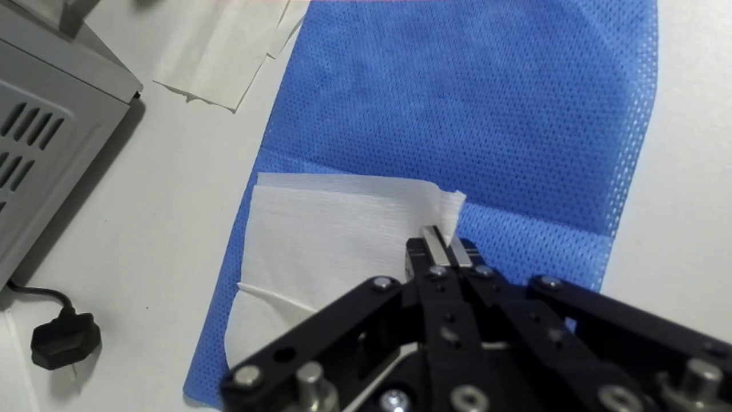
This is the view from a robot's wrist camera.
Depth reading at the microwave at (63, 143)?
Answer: around 388 mm
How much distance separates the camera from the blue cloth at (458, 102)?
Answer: around 270 mm
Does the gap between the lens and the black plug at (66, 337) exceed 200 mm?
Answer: yes
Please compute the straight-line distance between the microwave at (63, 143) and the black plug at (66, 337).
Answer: around 187 mm
